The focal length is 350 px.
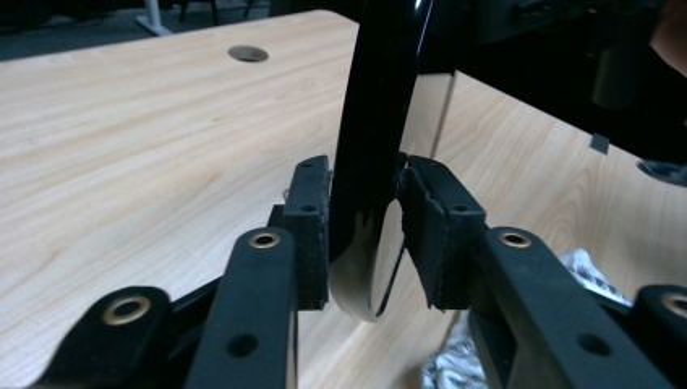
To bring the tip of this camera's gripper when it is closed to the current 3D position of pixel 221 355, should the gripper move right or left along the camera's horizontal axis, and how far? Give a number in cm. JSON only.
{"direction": "left", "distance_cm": 2.2}

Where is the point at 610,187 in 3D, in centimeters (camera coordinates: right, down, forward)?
(28.6, -0.8, 37.3)

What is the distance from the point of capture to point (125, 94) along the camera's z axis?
0.33 m

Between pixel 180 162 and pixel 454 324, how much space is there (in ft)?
0.76

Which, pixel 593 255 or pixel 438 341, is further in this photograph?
pixel 593 255

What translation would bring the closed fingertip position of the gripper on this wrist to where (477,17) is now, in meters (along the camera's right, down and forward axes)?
(0.065, -0.088, 0.075)

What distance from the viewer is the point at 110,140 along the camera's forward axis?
0.28 meters

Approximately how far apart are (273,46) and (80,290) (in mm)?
381

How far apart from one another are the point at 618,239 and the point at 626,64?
0.17m

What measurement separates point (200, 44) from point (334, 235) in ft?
1.39

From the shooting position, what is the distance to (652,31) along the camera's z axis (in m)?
0.20

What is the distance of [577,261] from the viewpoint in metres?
0.24

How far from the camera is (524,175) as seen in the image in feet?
1.17

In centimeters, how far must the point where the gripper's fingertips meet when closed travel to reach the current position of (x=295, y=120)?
25.9

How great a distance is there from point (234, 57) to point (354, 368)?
0.38 meters

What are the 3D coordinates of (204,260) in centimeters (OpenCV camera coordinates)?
(-8.6, 4.1, 21.9)

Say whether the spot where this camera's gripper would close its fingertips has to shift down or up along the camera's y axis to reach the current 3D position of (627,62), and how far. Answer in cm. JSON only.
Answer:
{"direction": "up", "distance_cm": 7.9}

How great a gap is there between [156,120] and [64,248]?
0.465 feet

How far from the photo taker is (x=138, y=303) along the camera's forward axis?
0.06 metres

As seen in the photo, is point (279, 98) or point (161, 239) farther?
point (279, 98)

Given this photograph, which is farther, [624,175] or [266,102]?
[624,175]

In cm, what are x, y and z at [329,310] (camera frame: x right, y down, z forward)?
(-0.8, 7.0, 21.2)

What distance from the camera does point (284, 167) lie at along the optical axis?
0.30 meters

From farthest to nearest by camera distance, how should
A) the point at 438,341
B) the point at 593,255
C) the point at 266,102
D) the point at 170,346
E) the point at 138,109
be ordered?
the point at 266,102
the point at 138,109
the point at 593,255
the point at 438,341
the point at 170,346

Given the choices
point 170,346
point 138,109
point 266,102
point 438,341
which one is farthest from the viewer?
point 266,102

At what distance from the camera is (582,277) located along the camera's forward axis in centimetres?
23.0

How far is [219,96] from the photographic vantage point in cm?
35.8
